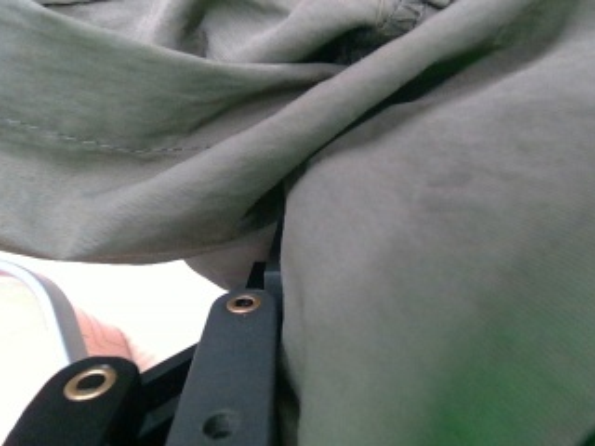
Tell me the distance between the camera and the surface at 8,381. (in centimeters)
Roughly 23.7 cm.

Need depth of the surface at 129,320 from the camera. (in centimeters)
The camera is 24.5 cm from the surface at 129,320.

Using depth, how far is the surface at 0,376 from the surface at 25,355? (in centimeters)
Straight line: 1.5 cm.

